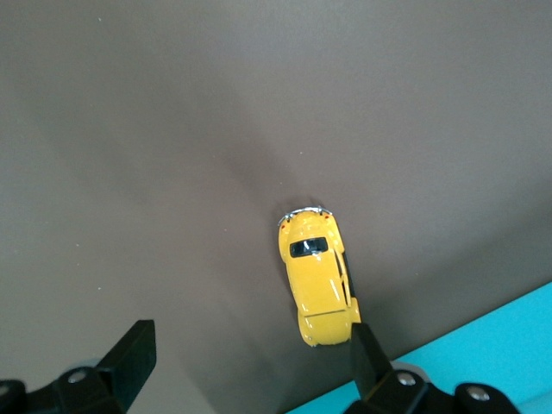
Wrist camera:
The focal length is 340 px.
> Compare the spot at pixel (56, 359) with the car at (316, 276): which one is closer to the camera?
car at (316, 276)
> Give me the range from the camera to the spot at pixel (512, 28). In cm, please. Leave out the unit.
21.4
> How far are the car at (316, 276) and the spot at pixel (56, 359) from each other? In cm, please. Leave out the unit.
26.5
> I want to know how far the spot at pixel (289, 30) is from the camera. In cm, please. Leave out the unit.
23.1
> Estimate how far from the lens the spot at pixel (173, 85) is. In cm, please. Leave out the unit.
24.8
> Depth of the spot at pixel (331, 266) from the viewer? In cm, please. Leave out the unit.
22.9
> Measure the straight-line distance from the spot at pixel (173, 85) to the spot at pixel (512, 28). In cm, please. Leave out the unit.
23.4
